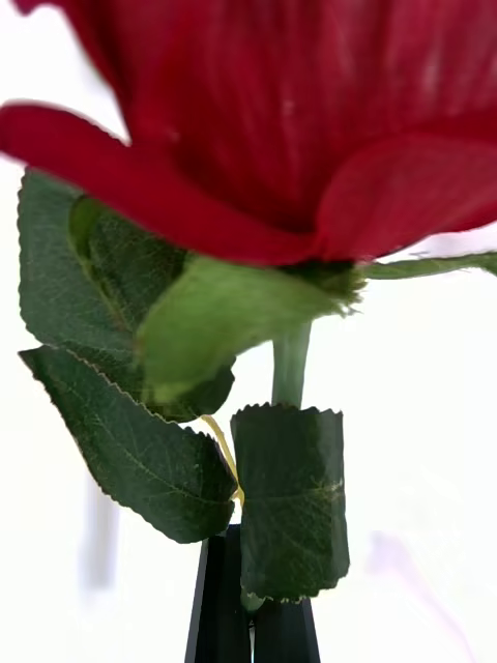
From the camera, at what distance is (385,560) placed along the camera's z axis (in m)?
0.364

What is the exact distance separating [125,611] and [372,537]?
21.8cm

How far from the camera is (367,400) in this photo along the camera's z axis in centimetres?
34.4

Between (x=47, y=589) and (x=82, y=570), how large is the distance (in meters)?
0.025

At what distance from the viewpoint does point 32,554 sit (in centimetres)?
26.8

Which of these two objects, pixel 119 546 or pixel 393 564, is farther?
pixel 393 564

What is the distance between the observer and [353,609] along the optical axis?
34.3 cm

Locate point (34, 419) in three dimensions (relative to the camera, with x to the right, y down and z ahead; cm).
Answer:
(-13.1, 5.4, 25.3)

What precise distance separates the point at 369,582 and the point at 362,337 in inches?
8.58

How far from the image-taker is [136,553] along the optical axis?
29.4 cm

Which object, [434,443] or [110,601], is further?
[434,443]

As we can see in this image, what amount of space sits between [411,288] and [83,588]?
340 millimetres

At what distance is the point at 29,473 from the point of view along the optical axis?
0.258 m

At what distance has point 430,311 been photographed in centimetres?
34.6

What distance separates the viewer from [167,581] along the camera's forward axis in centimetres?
30.5

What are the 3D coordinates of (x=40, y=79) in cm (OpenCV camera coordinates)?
(-11.3, -14.2, 22.4)

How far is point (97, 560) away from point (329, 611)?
202 mm

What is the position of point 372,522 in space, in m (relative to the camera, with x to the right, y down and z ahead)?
(0.117, 0.172, 0.367)

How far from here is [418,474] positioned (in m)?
0.357
